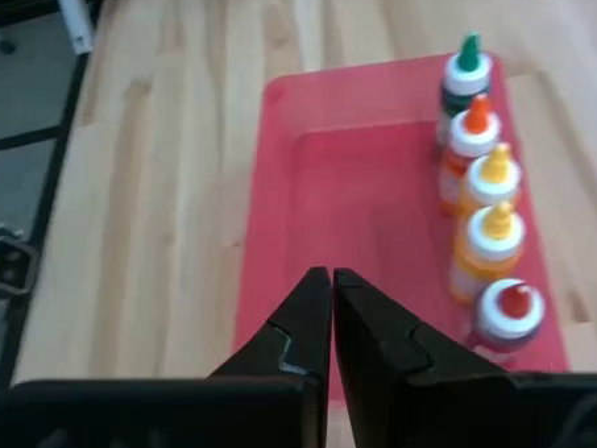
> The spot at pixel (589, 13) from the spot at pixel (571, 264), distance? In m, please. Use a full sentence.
The vector from the spot at pixel (589, 13) to the spot at pixel (571, 264) has a length of 0.259 meters.
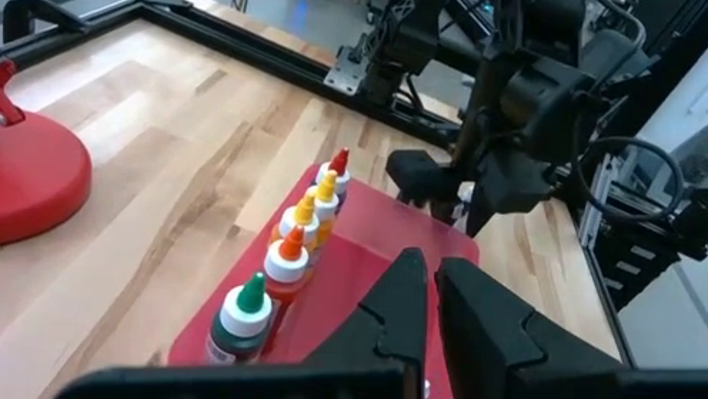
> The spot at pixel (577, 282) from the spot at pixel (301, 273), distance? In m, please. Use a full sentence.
The vector from the spot at pixel (577, 282) to the spot at pixel (301, 273) has a length of 0.429 meters.
